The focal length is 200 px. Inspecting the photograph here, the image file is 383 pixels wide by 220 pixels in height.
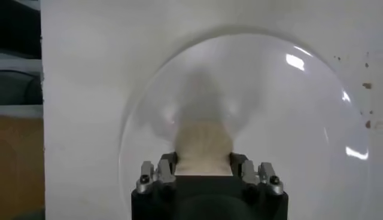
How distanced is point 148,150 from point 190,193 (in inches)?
4.44

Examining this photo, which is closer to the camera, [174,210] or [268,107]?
[174,210]

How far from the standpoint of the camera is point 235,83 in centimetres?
25.3

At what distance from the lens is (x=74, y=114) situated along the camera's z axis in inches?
9.74

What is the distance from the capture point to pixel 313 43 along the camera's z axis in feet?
0.889

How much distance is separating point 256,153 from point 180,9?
0.712 feet

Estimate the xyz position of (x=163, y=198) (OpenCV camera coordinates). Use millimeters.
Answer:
(-21, 62, 137)

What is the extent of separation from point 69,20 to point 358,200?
0.441 m

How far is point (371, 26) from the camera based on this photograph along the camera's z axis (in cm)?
27.7

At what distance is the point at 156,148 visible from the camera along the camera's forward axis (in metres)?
0.243

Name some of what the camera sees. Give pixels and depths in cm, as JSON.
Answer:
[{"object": "plate", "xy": [287, 120], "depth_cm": 26.4}]

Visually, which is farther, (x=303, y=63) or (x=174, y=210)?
(x=303, y=63)

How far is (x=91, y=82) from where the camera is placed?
0.249m

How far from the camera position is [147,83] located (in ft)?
0.835

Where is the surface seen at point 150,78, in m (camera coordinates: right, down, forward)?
(-0.056, -0.043, 0.255)

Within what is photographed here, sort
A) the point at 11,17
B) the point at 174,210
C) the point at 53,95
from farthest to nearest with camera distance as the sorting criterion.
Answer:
1. the point at 11,17
2. the point at 53,95
3. the point at 174,210

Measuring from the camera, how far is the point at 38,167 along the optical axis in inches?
36.80

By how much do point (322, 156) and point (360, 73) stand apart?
0.131 metres
